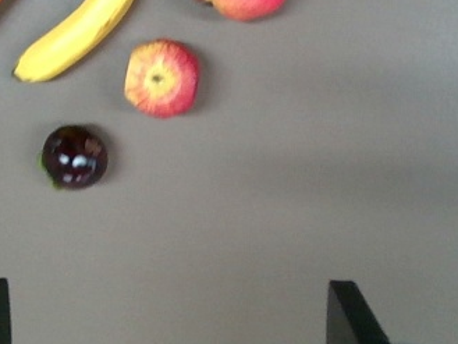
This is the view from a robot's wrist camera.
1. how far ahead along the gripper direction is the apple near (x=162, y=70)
Around 30.0 centimeters to go.
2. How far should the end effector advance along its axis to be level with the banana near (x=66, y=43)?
Around 32.8 centimeters forward.
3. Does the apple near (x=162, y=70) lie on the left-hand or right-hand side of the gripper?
It's left for the apple near (x=162, y=70).
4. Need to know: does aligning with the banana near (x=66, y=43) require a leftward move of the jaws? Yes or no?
Yes
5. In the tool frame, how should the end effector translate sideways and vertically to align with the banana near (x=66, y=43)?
Go 11.2 centimeters left and 8.8 centimeters up.
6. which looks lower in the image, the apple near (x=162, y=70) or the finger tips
The finger tips are lower in the image.
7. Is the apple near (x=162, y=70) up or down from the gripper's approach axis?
The gripper should go up.
